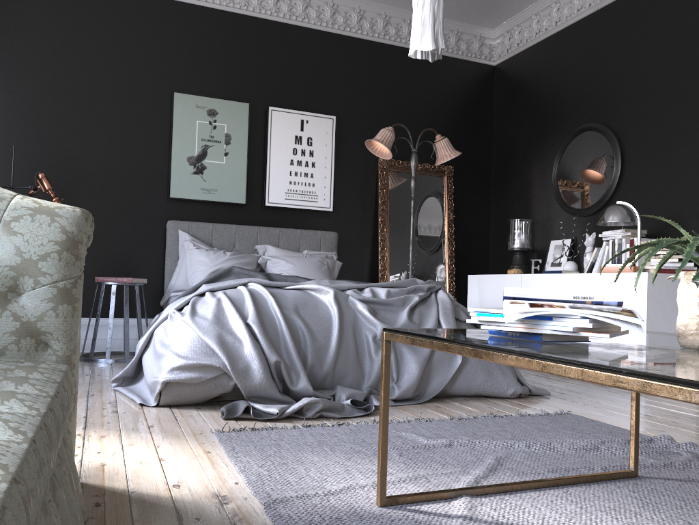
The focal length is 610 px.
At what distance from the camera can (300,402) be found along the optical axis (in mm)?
3144

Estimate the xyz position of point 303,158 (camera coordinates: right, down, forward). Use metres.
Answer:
(-0.50, -1.25, 6.54)

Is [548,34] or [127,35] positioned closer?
[127,35]

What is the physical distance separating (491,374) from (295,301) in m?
1.37

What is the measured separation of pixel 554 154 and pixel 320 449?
500 centimetres

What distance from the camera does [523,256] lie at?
6629 mm

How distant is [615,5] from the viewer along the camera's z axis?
579 centimetres

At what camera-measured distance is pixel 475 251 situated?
7.43 meters

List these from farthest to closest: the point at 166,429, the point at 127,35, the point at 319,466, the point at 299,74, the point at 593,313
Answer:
the point at 299,74 → the point at 127,35 → the point at 166,429 → the point at 319,466 → the point at 593,313

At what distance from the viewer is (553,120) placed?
21.4 feet

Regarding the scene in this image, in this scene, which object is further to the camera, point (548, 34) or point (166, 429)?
point (548, 34)

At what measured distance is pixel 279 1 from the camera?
254 inches

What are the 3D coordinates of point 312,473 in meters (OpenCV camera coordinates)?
(-0.14, 0.73, 2.22)

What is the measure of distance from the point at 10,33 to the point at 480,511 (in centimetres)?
585

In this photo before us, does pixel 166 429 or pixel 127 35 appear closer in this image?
pixel 166 429

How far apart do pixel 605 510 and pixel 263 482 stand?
3.70ft

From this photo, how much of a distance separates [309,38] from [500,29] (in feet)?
7.82

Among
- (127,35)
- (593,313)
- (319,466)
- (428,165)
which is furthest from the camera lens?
(428,165)

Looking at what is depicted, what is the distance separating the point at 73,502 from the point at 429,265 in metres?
5.81

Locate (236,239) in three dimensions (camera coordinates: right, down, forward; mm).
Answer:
(-1145, -354, 6134)

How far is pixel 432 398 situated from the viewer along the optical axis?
3.91 metres

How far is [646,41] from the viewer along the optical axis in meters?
5.44

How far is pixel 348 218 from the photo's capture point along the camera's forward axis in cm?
679
